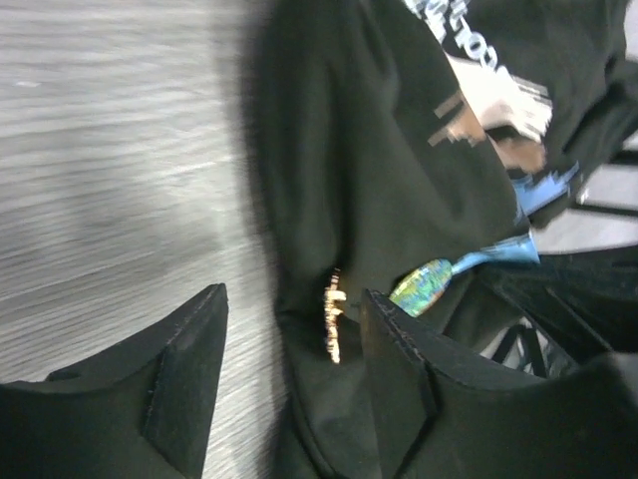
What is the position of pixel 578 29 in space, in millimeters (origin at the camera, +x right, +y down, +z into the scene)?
(175, -142, 297)

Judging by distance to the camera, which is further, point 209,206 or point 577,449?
point 209,206

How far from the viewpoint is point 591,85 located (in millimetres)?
322

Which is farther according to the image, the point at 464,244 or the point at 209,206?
the point at 464,244

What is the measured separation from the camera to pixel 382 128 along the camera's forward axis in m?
0.161

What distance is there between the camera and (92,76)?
0.419ft

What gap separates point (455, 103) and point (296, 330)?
0.117 m

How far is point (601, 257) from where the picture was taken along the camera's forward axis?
0.719 ft

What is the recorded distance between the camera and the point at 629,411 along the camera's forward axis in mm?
33

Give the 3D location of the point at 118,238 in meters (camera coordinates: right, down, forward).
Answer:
(-0.068, -0.001, 0.142)

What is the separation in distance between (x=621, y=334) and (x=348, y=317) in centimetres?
14.0

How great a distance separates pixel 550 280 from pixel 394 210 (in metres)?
0.108

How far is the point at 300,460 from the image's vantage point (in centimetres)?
20.3

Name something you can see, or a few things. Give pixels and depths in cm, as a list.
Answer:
- garment [355, 150]: 16.4 cm
- brooch [334, 315]: 19.1 cm

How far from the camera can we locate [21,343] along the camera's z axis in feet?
0.421

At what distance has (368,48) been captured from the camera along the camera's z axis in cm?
15.3

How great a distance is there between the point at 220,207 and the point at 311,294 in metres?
0.055

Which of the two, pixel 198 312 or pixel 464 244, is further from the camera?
pixel 464 244
